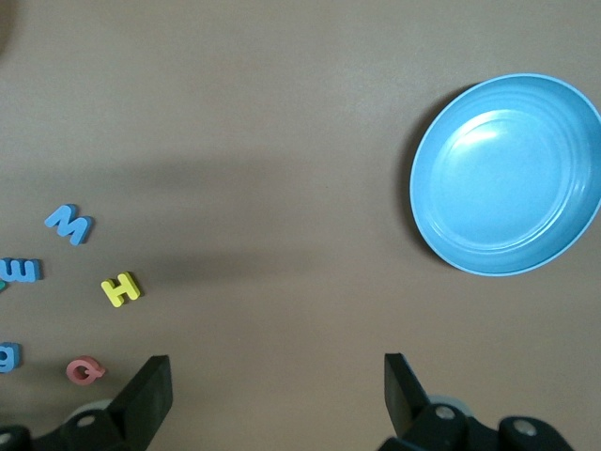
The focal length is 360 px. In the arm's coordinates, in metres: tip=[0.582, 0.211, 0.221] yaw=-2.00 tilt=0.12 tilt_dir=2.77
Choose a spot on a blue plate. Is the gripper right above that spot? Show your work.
Blue plate: pixel (512, 173)
Spot straight below the gripper: (288, 233)
Error right in the picture ≈ 0.232 m
Error up in the picture ≈ 0.060 m
Picture right, in the arm's axes = (cos(yaw), sin(yaw)) = (cos(-2.00), sin(-2.00)) = (-0.416, -0.909)
Picture up, in the arm's axes = (-sin(yaw), cos(yaw)) = (0.909, -0.416)
Move = error right × picture right + error up × picture up = 0.232 × (-0.416, -0.909) + 0.060 × (0.909, -0.416) = (-0.042, -0.236) m
Goal = tip + move = (0.582, 0.211) + (-0.042, -0.236) = (0.540, -0.025) m
Length of the move = √((-0.042)² + (-0.236)²) = 0.240 m
Lined up (within 0.02 m)? 0.240 ≥ 0.02, so no
